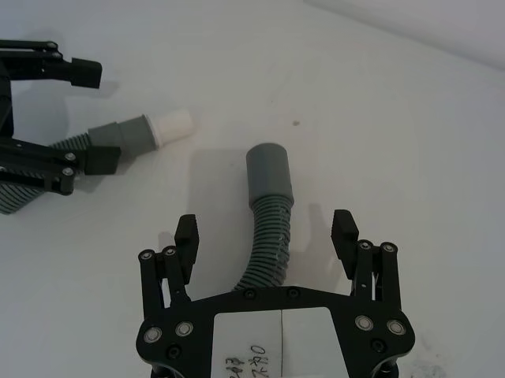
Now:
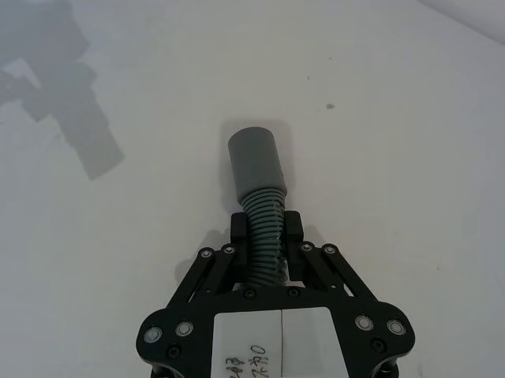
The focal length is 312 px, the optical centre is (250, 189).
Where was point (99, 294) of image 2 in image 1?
[112, 342]
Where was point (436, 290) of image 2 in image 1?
[409, 276]
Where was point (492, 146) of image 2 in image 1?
[428, 147]
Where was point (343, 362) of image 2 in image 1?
on the gripper
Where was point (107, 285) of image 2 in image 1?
[119, 331]
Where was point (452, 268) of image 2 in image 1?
[418, 255]
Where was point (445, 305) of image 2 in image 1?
[419, 287]
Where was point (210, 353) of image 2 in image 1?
on the gripper
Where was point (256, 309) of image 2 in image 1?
on the gripper
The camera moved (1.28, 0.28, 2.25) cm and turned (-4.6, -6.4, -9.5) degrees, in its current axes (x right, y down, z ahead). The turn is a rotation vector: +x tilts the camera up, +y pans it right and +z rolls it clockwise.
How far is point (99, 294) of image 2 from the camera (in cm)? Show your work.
Match in image 1: (112, 342)
Lens distortion: small
Without the rotation = (112, 342) rotated by (4.6, 6.4, 9.5) degrees = (136, 286)
Disparity in x = 136 - 99 = 37 px
Pixels from centre = 136 - 250 = -114 px
Depth = (focal length * move right - pixels from centre * move ahead) / disparity = (312 * 1.28 - (-114) * 2.25) / 37 = (399.36 - (-256.5)) / 37 = 655.86 / 37 = 17.7 cm
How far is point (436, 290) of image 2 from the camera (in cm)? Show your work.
Match in image 1: (409, 276)
Lens distortion: small
Without the rotation = (409, 276) rotated by (4.6, 6.4, 9.5) degrees = (436, 283)
Disparity in y = 283 - 290 = -7 px, too small to triangulate
Depth ≈ 18.1 cm
